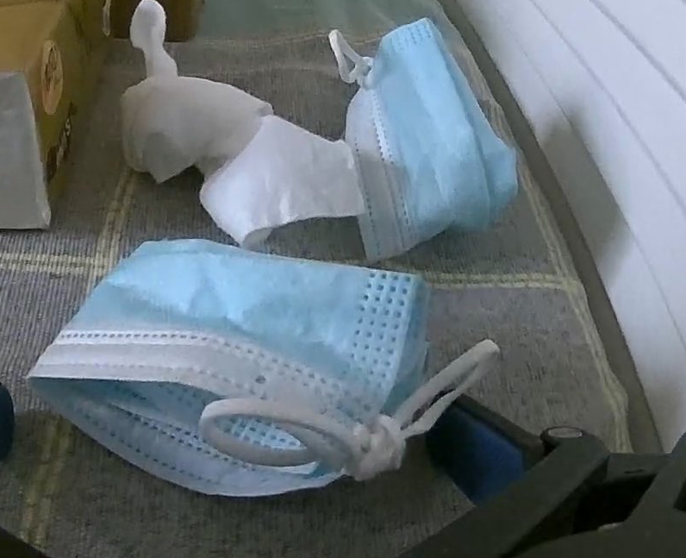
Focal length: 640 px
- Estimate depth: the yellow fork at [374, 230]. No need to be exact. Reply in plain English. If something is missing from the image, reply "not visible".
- not visible
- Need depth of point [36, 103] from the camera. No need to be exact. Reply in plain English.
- The camera sees point [36, 103] at a depth of 0.16 metres.
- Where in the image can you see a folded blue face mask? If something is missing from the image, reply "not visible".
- [246, 342]
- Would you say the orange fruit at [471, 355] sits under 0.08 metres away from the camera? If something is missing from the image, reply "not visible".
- not visible
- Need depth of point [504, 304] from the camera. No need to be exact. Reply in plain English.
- The distance from the camera to point [504, 304] is 0.19 metres.
